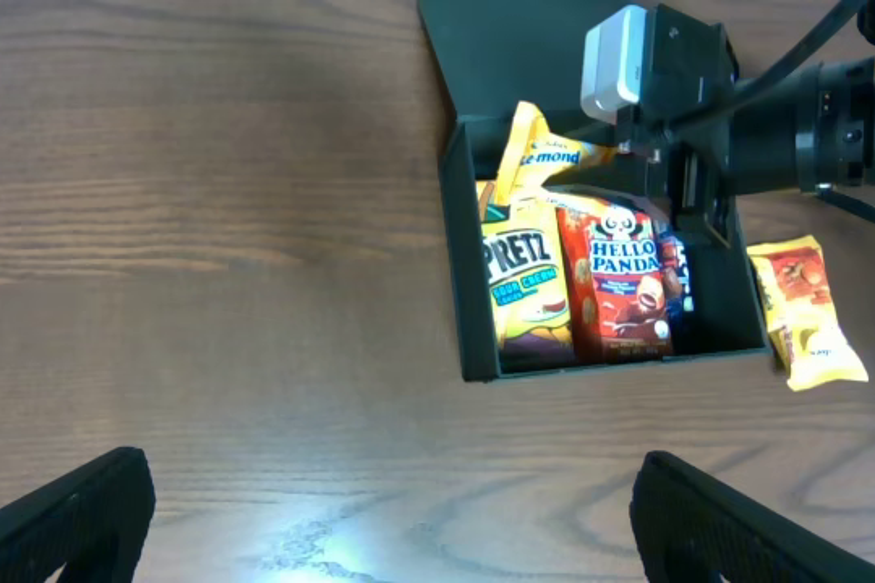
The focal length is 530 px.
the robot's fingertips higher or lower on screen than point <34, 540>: higher
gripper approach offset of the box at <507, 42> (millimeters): 408
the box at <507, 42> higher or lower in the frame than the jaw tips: higher
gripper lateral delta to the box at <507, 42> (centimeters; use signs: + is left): -10
